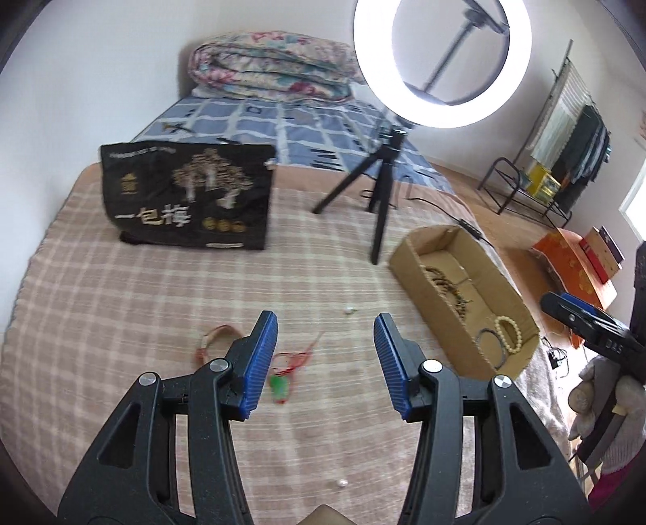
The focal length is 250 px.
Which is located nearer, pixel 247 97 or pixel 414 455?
pixel 414 455

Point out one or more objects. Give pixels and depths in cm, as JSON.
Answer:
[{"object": "watch", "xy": [218, 341], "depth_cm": 23.8}, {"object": "black bag", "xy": [190, 198], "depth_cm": 26.6}, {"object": "green pendant", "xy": [283, 382], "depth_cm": 22.8}, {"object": "checked blanket", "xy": [133, 291], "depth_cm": 23.8}]

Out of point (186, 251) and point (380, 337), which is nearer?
point (380, 337)

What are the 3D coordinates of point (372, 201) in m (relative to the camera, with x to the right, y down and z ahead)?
(0.089, -0.098, 0.445)

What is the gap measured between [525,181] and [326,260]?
6.854 ft

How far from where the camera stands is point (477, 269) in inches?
15.37

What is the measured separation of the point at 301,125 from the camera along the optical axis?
29.51 inches

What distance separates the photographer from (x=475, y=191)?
169.3 cm

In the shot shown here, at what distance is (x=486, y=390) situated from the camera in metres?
0.061

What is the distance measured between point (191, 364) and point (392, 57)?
37.2 centimetres

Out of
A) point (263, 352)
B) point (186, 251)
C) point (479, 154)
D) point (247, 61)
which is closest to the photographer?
point (263, 352)

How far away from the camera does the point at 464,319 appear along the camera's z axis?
13.23 inches

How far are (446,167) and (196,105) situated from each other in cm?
188.9

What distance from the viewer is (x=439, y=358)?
0.287 meters

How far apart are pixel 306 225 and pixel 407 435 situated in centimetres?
33.2

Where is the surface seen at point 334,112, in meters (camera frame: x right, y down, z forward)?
(0.044, -0.604, 0.940)

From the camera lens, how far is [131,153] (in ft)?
0.677

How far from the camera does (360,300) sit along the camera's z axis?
32.5 cm
